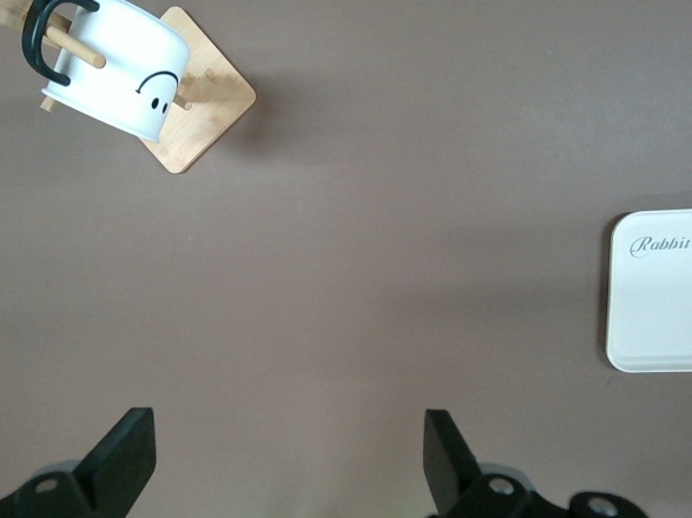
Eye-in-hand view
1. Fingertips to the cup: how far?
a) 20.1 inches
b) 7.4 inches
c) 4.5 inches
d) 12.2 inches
d)
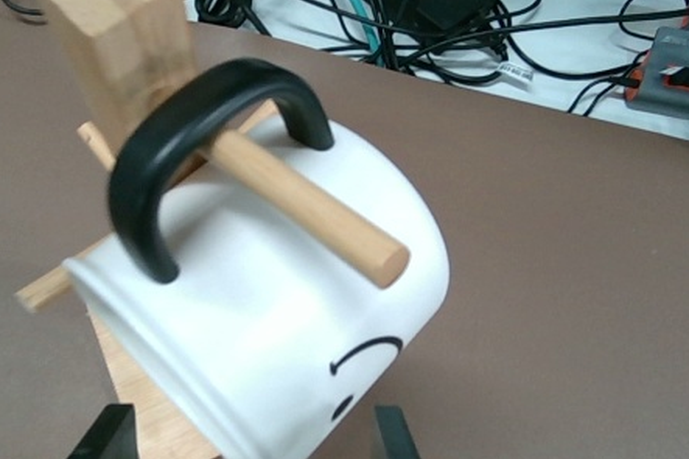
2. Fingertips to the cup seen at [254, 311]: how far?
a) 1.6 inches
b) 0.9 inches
a)
